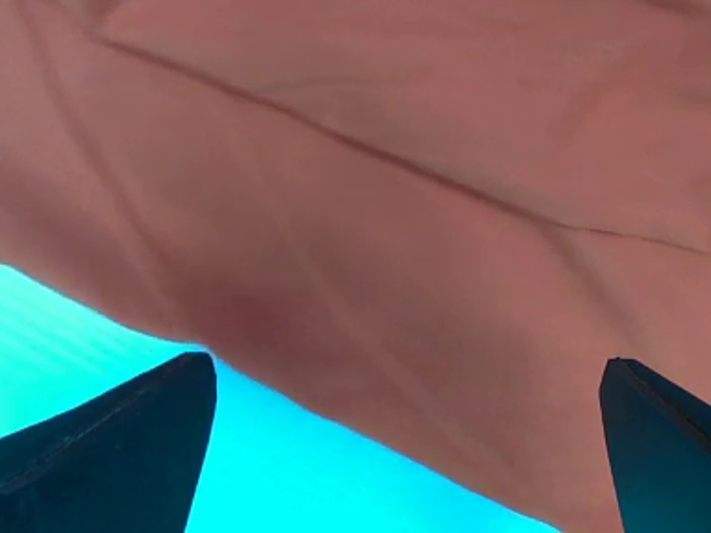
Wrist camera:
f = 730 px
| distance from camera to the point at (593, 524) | 8.2in |
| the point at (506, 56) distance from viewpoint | 6.6in |
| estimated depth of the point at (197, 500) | 7.8in |
